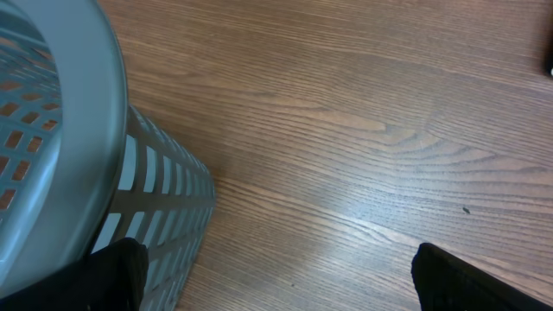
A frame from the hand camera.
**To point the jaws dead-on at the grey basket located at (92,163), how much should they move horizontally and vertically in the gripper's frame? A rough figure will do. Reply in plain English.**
Centering the claw on the grey basket means moving it 52 millimetres left and 36 millimetres up.

